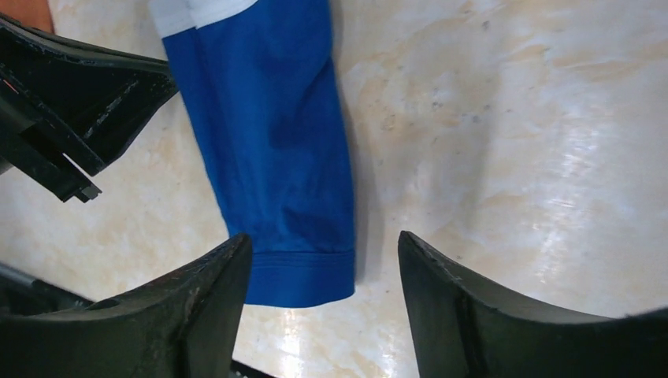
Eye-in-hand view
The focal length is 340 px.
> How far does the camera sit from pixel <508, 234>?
approx. 17.7cm
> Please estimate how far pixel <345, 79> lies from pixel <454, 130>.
approx. 6.6cm
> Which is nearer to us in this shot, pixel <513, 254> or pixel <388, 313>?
pixel <513, 254>
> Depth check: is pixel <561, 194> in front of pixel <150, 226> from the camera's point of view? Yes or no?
yes
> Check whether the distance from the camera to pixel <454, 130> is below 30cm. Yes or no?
yes
